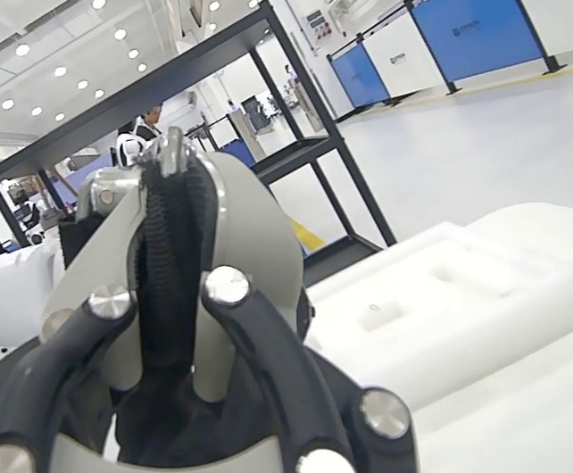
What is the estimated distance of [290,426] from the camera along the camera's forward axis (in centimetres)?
6.8

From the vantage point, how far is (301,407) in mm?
71

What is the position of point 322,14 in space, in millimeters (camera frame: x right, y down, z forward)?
(339, -2158, 4120)

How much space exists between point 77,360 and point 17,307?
1.363 feet

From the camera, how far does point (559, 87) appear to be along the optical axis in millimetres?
3228

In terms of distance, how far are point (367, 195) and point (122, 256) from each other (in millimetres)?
929

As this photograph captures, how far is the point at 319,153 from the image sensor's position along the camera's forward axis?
3.198 feet

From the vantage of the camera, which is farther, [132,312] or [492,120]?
[492,120]

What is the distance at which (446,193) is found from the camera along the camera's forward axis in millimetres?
2422

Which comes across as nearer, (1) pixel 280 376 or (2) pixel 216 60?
(1) pixel 280 376

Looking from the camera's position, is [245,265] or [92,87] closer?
[245,265]

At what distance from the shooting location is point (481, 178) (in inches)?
95.52

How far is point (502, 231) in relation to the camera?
1.916 feet

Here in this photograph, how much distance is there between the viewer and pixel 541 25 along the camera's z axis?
335.1 cm

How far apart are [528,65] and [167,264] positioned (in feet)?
15.108

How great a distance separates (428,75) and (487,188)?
269.3 centimetres

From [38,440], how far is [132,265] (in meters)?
0.044

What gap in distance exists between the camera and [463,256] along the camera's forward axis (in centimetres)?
49.4

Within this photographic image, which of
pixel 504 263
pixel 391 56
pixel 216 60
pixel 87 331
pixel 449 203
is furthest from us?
pixel 391 56

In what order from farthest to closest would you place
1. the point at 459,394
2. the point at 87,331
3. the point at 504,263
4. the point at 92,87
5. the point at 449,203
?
the point at 92,87
the point at 449,203
the point at 504,263
the point at 459,394
the point at 87,331

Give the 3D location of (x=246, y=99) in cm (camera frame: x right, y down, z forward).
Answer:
(-48.9, -156.6, 480.0)

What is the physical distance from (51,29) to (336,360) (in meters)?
6.740

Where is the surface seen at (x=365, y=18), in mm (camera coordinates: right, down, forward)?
(1086, -3072, 6080)
